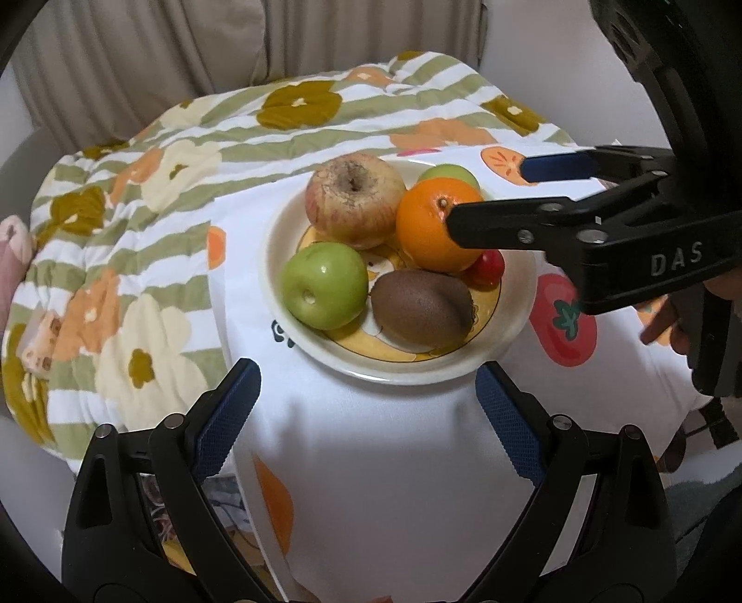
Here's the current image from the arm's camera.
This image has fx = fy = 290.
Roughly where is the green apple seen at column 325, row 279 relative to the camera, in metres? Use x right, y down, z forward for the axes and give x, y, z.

-0.023, -0.002, 0.154

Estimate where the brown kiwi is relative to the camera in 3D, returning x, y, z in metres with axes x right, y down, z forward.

0.027, 0.013, 0.153

